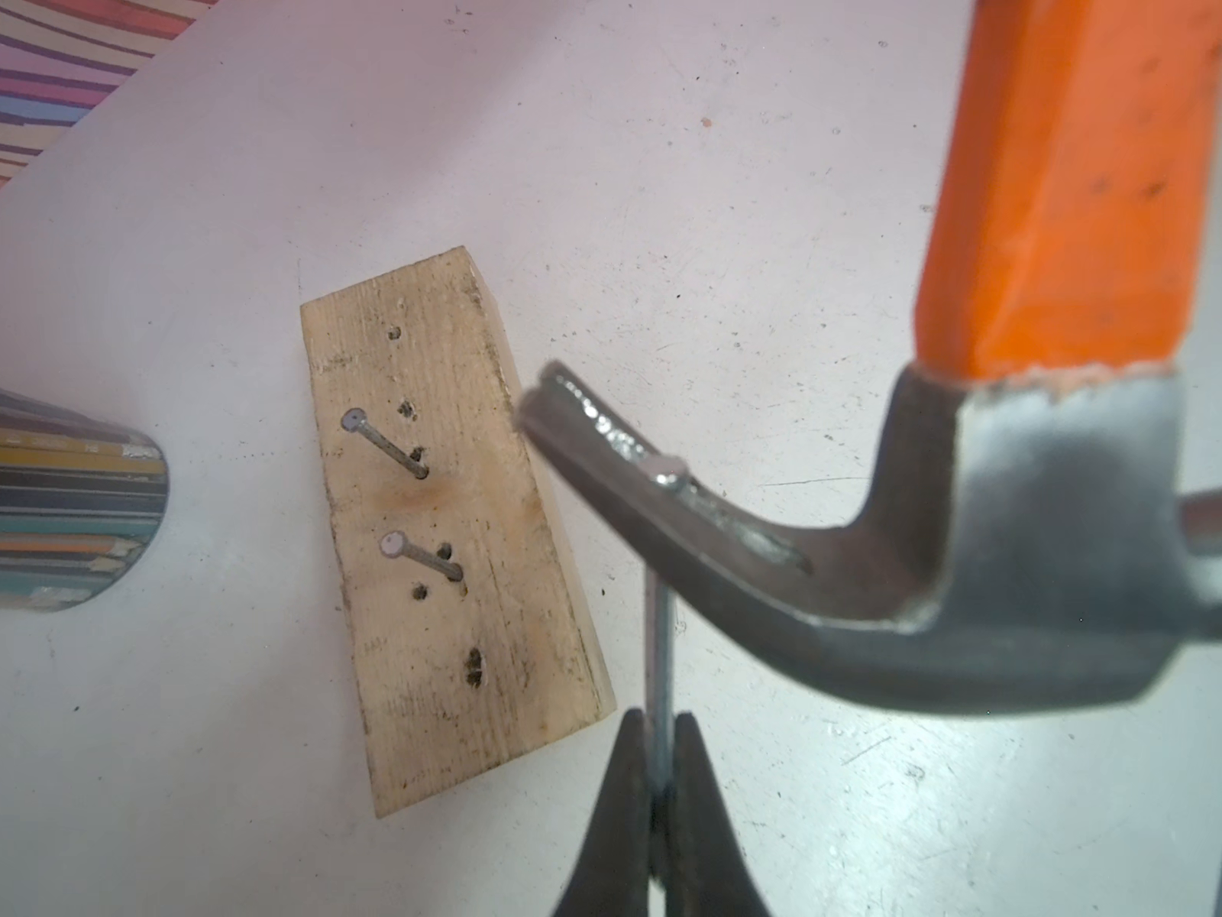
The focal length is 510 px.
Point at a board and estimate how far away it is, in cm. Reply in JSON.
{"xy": [478, 660], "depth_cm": 18.0}
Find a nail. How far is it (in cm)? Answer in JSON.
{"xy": [356, 422], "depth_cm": 18.3}
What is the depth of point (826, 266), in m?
0.270
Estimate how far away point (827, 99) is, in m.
0.310
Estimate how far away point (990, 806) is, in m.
0.188
